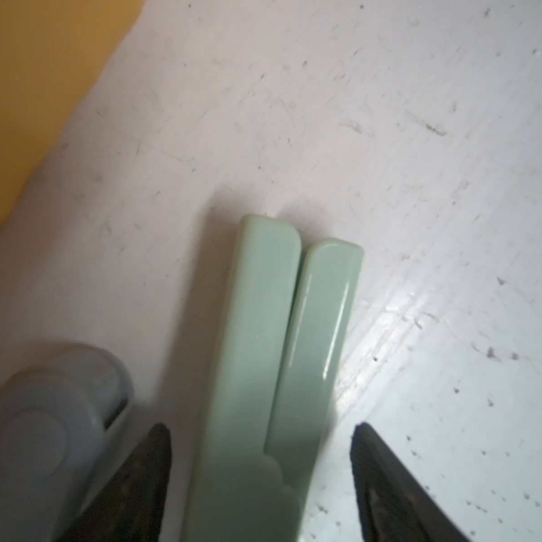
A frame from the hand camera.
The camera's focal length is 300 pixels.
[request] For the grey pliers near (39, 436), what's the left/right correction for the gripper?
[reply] Estimate: 5.3 cm left.
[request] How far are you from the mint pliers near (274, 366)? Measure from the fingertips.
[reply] The gap is 2.9 cm.
